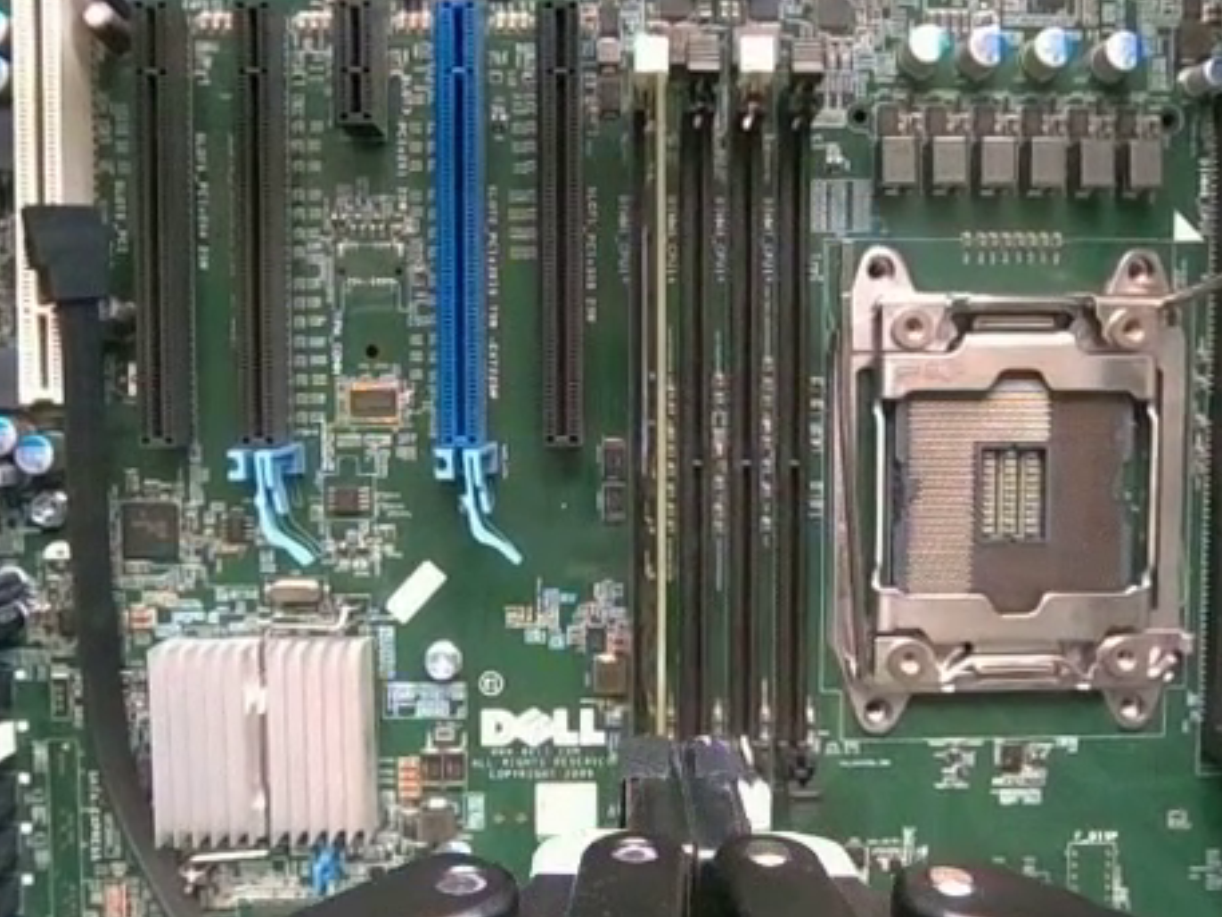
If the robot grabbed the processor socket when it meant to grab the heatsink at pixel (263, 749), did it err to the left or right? right
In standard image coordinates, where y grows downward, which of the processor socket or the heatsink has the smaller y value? the processor socket
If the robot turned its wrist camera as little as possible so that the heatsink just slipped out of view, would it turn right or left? right
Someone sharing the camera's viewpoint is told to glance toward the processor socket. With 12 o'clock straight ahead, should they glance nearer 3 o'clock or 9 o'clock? 3 o'clock
